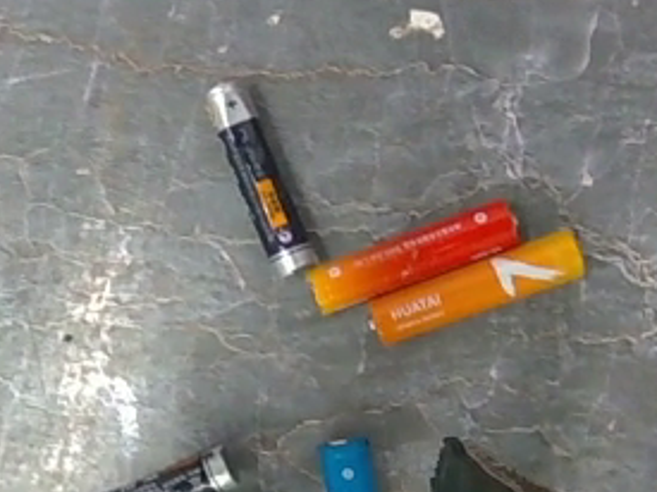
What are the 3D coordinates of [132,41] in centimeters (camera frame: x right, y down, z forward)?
(-4.4, -4.5, 21.0)

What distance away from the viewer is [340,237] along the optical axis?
20.4cm

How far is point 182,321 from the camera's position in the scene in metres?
0.206

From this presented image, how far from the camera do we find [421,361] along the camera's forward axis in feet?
0.661

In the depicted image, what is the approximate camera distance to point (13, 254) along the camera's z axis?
0.209m

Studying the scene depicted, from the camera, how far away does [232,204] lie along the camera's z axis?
0.677 feet

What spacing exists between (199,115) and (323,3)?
0.035 meters

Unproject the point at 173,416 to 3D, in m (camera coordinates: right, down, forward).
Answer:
(-0.035, 0.038, 0.205)

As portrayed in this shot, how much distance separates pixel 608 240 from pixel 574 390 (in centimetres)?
3.2

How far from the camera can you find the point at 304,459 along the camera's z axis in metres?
0.202

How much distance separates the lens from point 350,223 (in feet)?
0.670

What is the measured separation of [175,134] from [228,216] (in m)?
0.022

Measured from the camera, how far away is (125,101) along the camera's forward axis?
0.209 metres

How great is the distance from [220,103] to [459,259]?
0.193 feet

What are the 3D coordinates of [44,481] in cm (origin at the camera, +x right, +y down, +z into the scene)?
(-6.5, 5.4, 20.6)

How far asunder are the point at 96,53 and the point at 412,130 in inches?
2.83

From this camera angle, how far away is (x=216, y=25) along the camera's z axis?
0.684 feet
